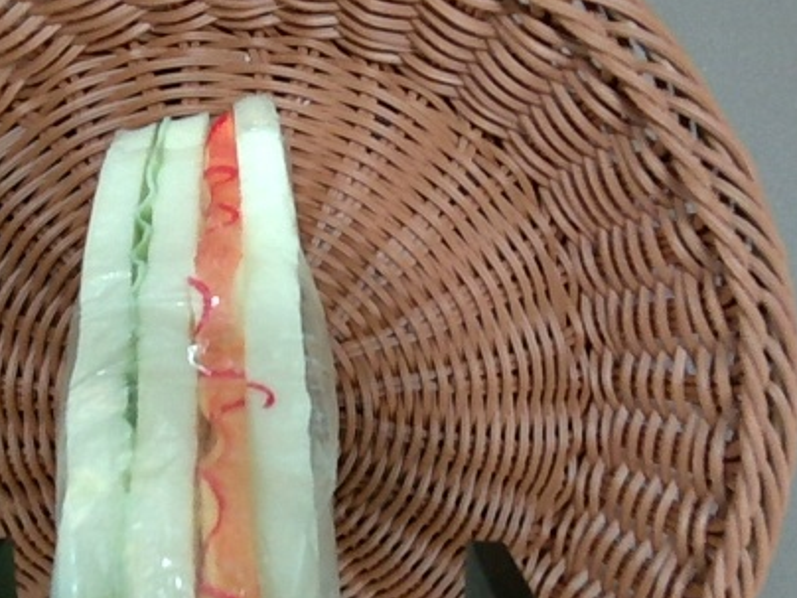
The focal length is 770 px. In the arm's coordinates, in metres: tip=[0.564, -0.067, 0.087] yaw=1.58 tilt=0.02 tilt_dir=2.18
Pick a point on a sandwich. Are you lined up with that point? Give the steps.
Sandwich: at (196, 476)
Going straight down, the gripper lands at: (246, 553)
Error right in the image ≈ -0.007 m
Error up in the image ≈ 0.025 m
Image right, in the arm's axes = (cos(yaw), sin(yaw)) = (cos(1.58), sin(1.58)) = (-0.009, 1.000)
Image up, in the arm's axes = (-sin(yaw), cos(yaw)) = (-1.000, -0.009)
Move = error right · image right + error up · image up = -0.007 · (-0.009, 1.000) + 0.025 · (-1.000, -0.009) = (-0.025, -0.007) m
New position = tip + move = (0.564, -0.067) + (-0.025, -0.007) = (0.539, -0.074) m
Distance to move = √((-0.025)² + (-0.007)²) = 0.026 m
Lined up (within 0.02 m)? 0.026 ≥ 0.02, so no
